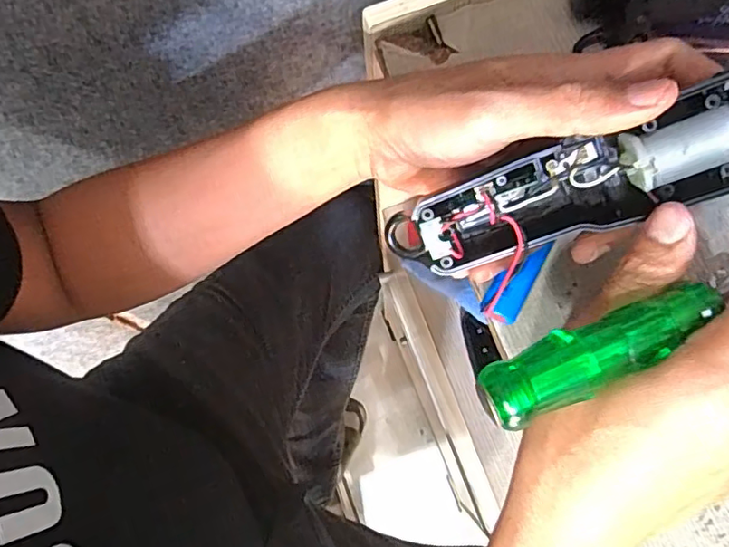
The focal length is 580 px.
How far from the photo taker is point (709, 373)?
0.196m

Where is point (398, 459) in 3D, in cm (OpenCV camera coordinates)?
(6.8, 36.6, 113.3)

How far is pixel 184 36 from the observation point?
43.2 centimetres

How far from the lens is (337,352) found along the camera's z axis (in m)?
0.774

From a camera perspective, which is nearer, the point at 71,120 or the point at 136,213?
the point at 136,213

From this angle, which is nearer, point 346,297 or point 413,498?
point 346,297

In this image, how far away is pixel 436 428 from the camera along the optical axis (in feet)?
3.766

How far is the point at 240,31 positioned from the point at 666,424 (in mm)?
399

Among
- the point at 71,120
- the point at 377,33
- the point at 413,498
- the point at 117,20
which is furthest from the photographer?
the point at 413,498

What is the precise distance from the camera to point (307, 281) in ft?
2.239

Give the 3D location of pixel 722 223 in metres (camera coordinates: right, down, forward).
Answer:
(0.186, -0.026, 0.302)

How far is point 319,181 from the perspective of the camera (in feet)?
1.041

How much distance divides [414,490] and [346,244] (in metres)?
0.607

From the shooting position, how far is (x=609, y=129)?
0.219 metres

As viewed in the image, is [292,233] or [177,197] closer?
[177,197]

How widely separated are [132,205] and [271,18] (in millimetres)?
194

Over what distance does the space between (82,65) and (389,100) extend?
0.278 m

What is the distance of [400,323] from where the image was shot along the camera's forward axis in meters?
0.881

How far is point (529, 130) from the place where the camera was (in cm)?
22.8

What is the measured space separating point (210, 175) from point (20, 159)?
267 millimetres

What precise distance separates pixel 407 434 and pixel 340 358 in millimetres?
443

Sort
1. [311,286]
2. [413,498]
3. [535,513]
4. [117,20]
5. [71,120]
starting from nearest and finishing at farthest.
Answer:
[535,513], [117,20], [71,120], [311,286], [413,498]

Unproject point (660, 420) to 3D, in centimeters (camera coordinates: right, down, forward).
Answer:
(10.3, 5.1, 20.2)
